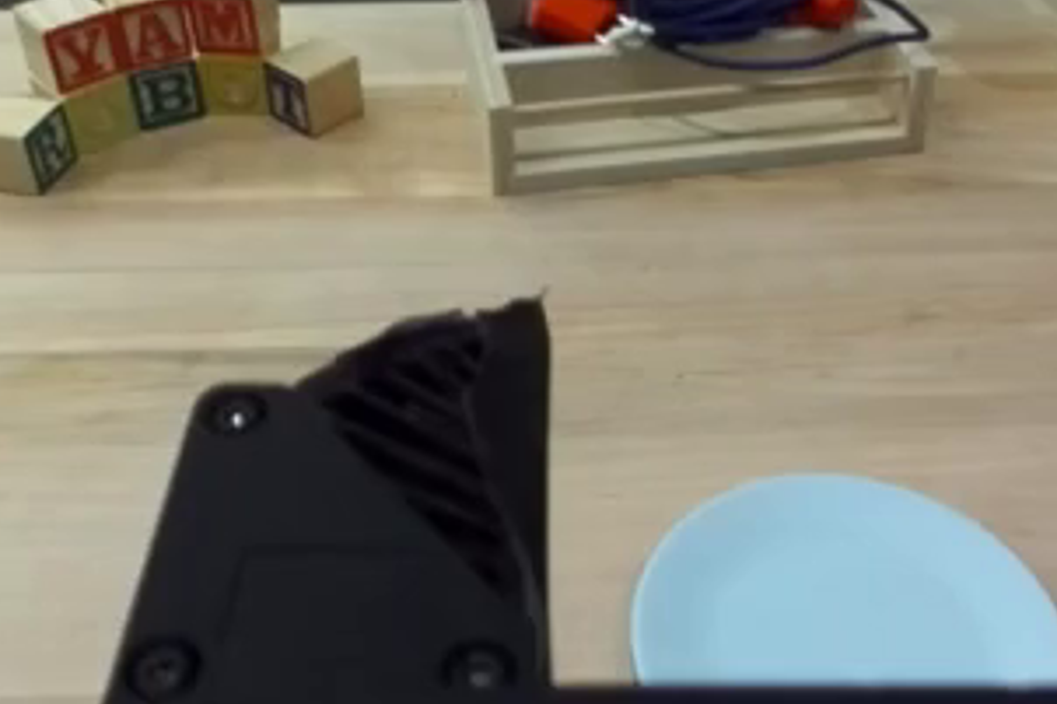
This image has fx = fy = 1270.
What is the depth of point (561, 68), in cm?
52.6
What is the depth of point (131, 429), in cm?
41.7
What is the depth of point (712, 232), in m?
0.50
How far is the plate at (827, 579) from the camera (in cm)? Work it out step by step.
Physical size ≈ 10.8 cm
Opposite edges: (642, 578), (1038, 582)
Size in pixels = √((1038 - 642)² + (582 - 578)²) = 396 px
Distance from the camera = focal length × physical size / size in pixels = 1270 × 10.8 / 396 = 34.6 cm
